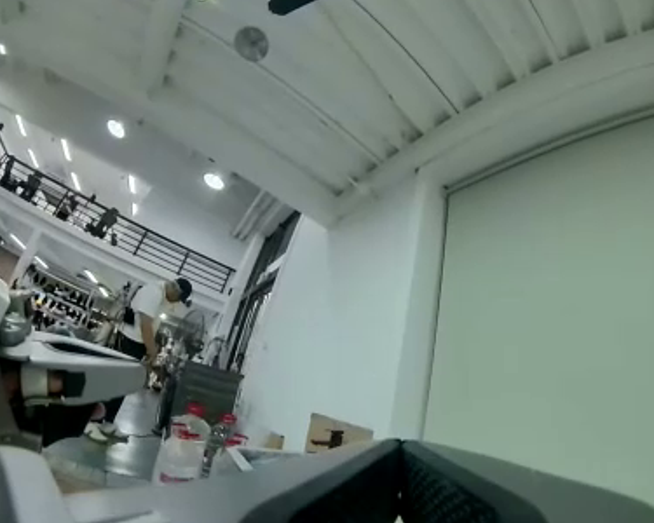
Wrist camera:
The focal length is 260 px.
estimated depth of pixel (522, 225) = 107.0 cm
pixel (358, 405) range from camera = 115.9 cm
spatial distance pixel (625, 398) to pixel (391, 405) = 89.6 cm
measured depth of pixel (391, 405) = 98.5 cm
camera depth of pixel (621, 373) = 44.1 cm
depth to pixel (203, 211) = 675.2 cm
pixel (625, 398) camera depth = 39.7 cm
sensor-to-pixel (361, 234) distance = 201.7 cm
